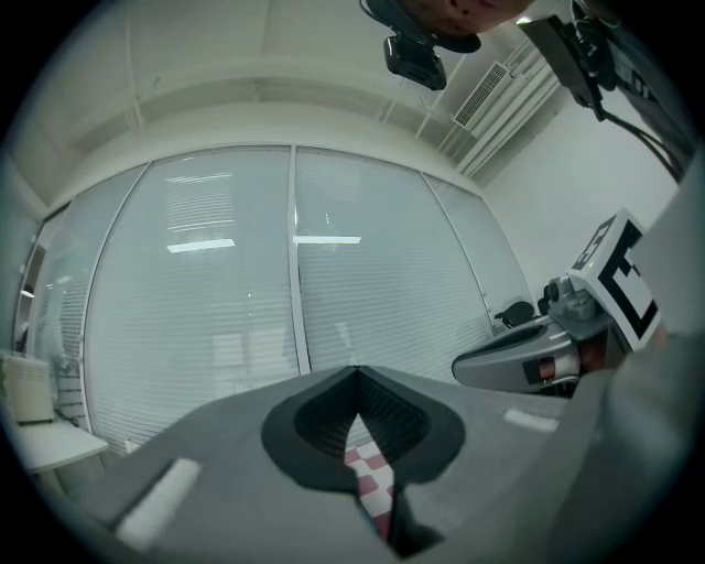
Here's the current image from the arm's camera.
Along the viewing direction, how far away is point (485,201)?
1.625 m
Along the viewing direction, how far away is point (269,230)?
0.618 m
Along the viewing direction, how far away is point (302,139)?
0.948 m
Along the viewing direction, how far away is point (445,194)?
1.244 m
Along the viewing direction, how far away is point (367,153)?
1.070 m
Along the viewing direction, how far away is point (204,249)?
0.500 m
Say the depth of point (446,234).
1.001 m
